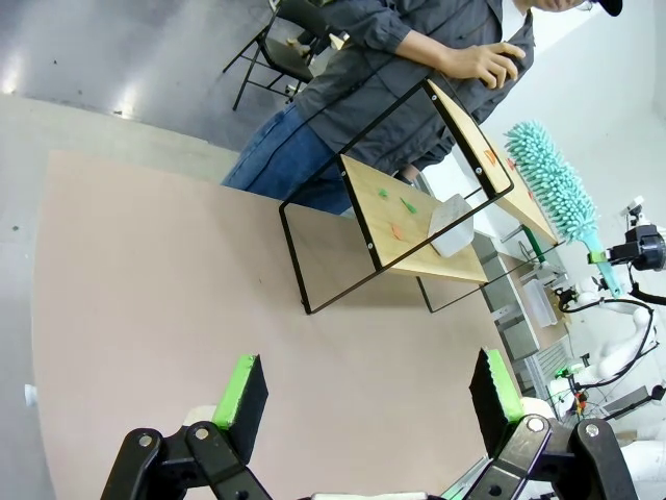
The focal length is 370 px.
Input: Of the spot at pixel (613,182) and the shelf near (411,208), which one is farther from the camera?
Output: The spot at pixel (613,182)
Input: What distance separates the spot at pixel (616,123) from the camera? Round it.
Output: Around 2.3 metres
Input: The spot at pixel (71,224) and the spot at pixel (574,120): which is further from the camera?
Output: The spot at pixel (574,120)
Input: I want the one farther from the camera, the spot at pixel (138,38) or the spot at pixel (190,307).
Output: The spot at pixel (138,38)
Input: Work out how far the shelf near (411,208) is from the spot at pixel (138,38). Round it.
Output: Around 2.7 metres
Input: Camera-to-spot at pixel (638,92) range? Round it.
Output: Around 2.0 metres
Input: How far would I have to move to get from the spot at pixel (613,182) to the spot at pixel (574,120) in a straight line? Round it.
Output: Around 0.6 metres
